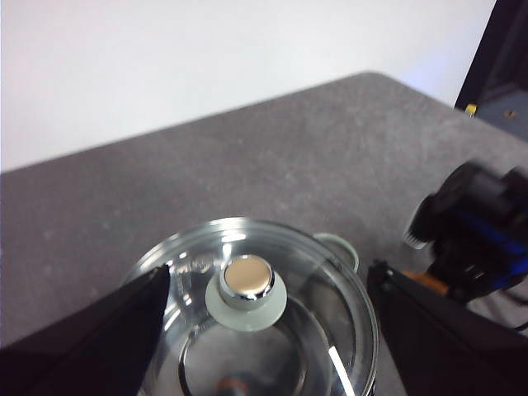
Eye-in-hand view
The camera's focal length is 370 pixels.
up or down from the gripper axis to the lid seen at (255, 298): Down.
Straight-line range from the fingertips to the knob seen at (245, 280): 7 in.
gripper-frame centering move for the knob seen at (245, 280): Left by 1 in / down by 4 in.
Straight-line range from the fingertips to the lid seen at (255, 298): 7 in.
